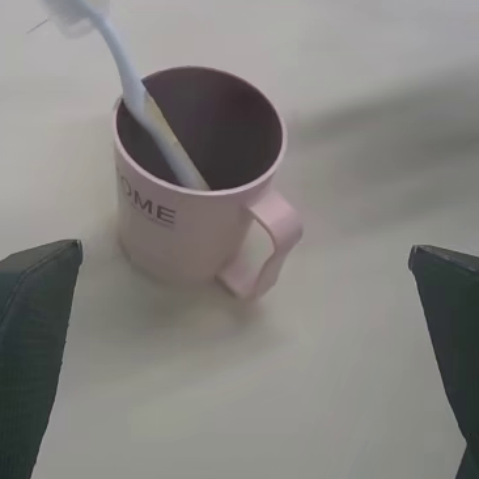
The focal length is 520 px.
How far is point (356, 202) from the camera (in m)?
0.334
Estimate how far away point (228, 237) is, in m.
0.257
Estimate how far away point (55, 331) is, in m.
0.086
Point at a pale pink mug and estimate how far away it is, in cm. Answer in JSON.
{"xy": [181, 234], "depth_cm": 24.6}
